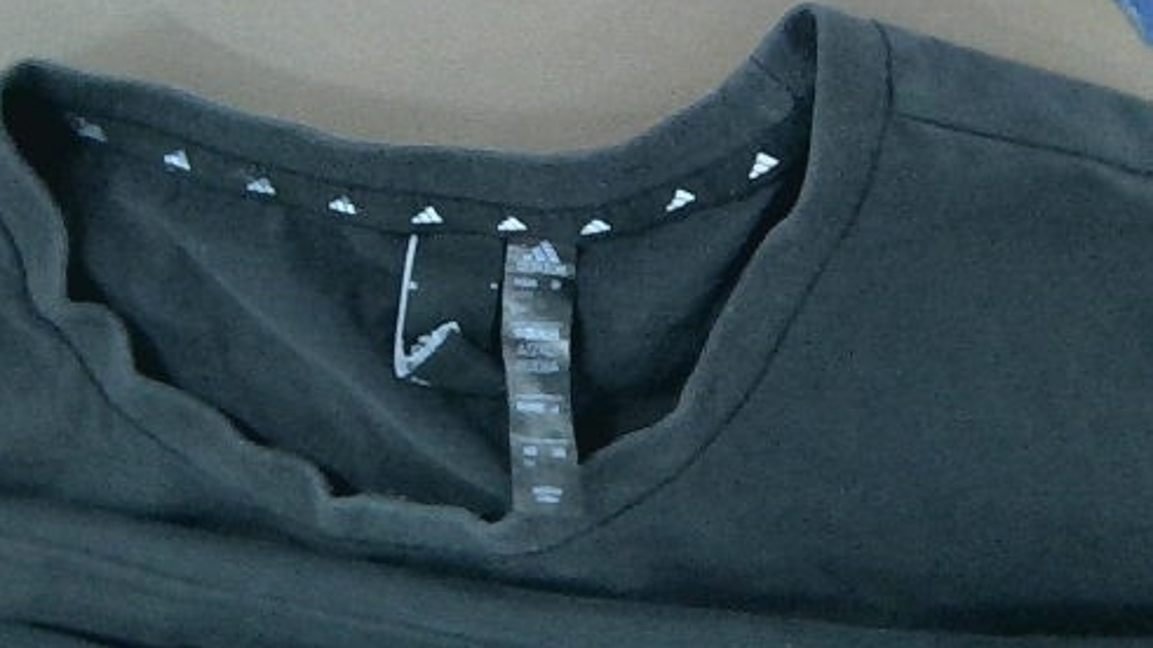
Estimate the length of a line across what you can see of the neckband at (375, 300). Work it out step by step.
Real size ≈ 17.9 cm
Opposite edges: (48, 323), (821, 269)
Size in the image = √((821 − 48)² + (323 − 269)²) = 775 px
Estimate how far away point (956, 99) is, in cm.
22.3
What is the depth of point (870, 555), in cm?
23.9
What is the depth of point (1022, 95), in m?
0.22
